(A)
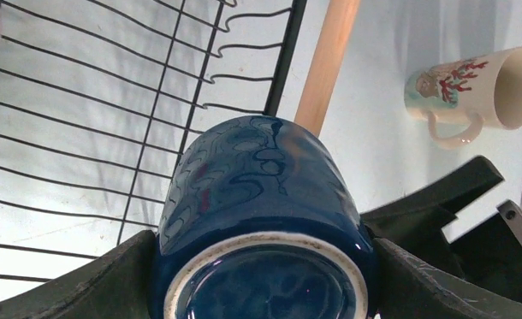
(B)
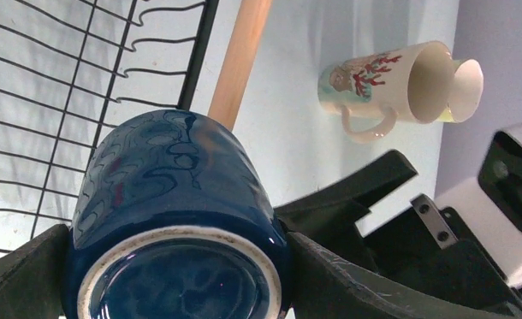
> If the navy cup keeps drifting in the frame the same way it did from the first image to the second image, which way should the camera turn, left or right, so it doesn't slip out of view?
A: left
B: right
A
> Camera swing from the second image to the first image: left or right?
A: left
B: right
A
